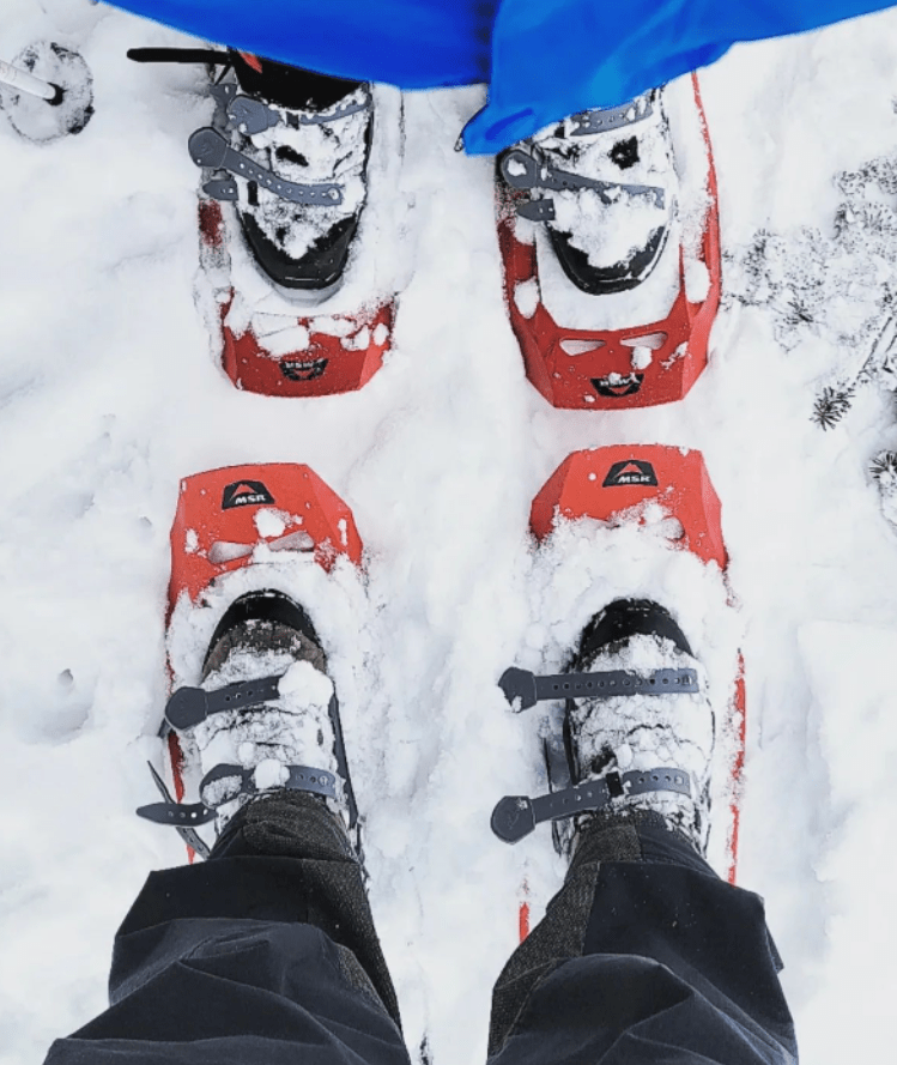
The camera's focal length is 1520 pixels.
(1) What's the depth to the black pants? Roughly is fine. Tell me briefly.
Solution: I'd say 4 ft.
(2) What's the depth to the pant leg @ (x=252, y=954)? Roughly is fine. Tell me briefly.
Solution: I'd say 4 ft.
(3) What's the depth to the snow-covered boot @ (x=258, y=719)? Roughly is fine. Tell me briefly.
Solution: I'd say 5 ft.
